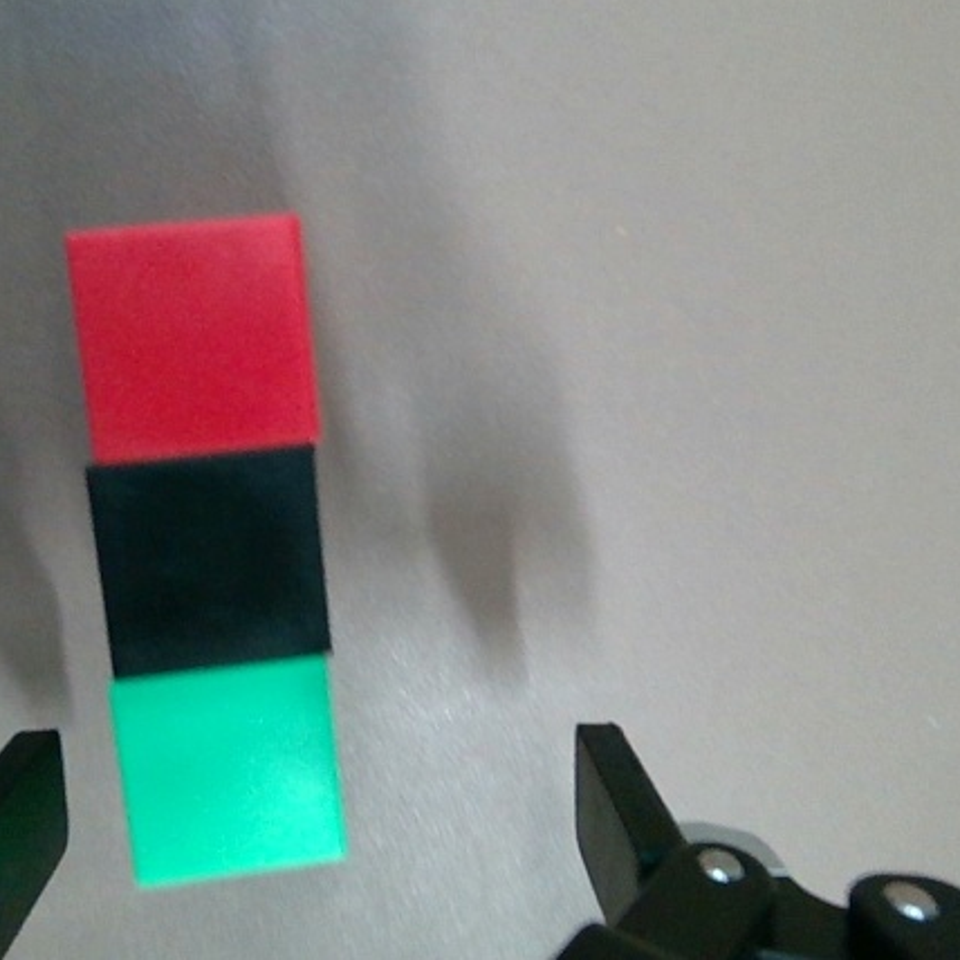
What's the distance between the gripper's fingertips and the black cube seen at (207, 557), in centimeters? Leave out the unit.
5.2
Depth of the green cube seen at (225, 770) from the viewer, in centimeters? Leave out the unit.
13.7
From the fingertips, how would one move along the gripper's axes to arrive at the red cube seen at (194, 333), in centimeters? Leave out the unit. Positive means right and down and forward.
-1.7, -7.7, -2.5
Is the green cube seen at (225, 770) on the left or right of the gripper as seen in the photo?
left
